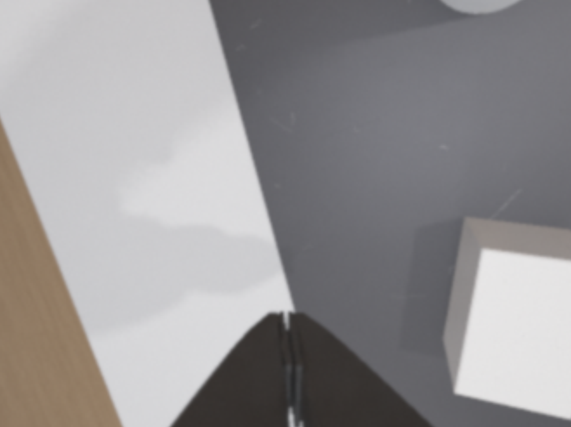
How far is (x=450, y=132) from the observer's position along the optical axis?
8.71 inches

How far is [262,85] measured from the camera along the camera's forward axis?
23.6cm

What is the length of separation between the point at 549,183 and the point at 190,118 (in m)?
0.200

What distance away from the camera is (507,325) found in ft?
0.647

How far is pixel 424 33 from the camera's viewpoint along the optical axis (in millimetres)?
210

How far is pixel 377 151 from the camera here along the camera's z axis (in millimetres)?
233

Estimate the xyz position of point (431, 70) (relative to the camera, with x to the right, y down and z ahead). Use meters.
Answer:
(0.074, -0.074, 0.214)

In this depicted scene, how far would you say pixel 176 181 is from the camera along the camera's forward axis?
10.61 inches

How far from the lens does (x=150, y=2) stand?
0.238m

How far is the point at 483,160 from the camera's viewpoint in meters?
0.222

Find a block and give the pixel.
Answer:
[523, 315]

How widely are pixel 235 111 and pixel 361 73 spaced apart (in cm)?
7.6

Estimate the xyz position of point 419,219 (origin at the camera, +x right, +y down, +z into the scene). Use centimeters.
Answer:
(7.4, 0.2, 23.9)
